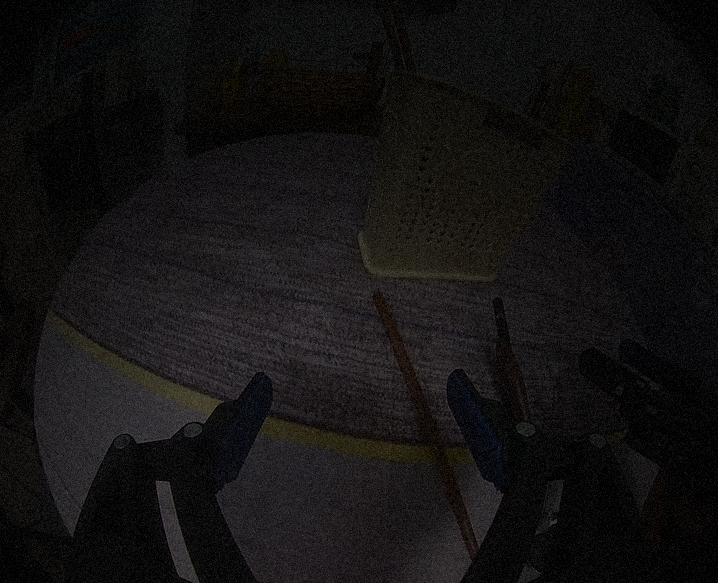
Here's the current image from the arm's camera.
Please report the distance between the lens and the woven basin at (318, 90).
Around 54.5cm.
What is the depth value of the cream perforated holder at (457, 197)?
Around 17.3cm.
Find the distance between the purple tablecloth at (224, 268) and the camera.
Around 19.7cm.
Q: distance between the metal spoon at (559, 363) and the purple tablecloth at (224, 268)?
Around 29.7cm.
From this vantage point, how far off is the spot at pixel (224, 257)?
Around 20.4cm.
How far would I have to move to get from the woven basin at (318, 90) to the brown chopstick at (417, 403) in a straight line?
Around 72.8cm.
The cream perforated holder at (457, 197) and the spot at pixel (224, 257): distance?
Around 18.5cm.
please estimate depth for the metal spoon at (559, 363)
Around 19.5cm.
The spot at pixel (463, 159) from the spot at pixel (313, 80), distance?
Around 62.2cm.
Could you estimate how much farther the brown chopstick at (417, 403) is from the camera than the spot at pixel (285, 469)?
Around 3.6cm.
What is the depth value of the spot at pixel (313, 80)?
Around 51.9cm.
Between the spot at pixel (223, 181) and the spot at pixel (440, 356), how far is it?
Around 31.4cm.
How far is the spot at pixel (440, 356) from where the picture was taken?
Around 18.1cm.
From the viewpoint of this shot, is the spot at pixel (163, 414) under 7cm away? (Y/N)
N.
